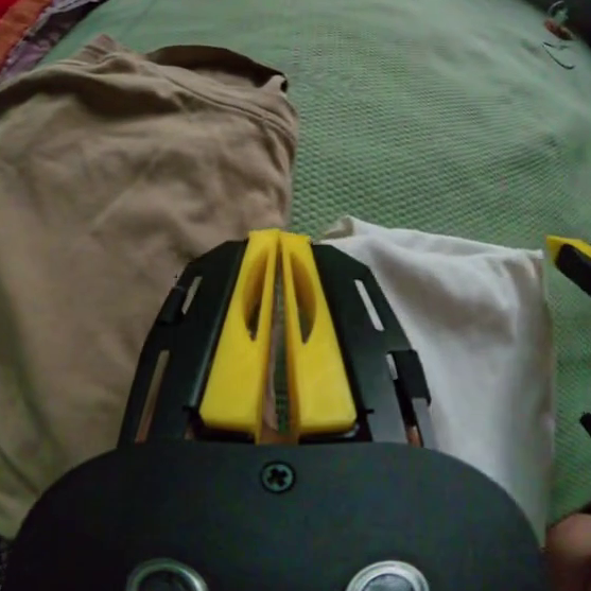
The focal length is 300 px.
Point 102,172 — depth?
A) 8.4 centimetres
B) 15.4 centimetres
B

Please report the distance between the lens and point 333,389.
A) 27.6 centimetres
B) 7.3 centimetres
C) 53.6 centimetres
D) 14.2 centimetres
B

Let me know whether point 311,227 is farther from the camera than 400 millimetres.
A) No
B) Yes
A

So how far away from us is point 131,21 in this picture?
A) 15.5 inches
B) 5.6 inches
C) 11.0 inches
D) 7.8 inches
C

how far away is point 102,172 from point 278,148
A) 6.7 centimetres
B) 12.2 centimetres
B

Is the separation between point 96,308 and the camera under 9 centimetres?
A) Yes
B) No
B

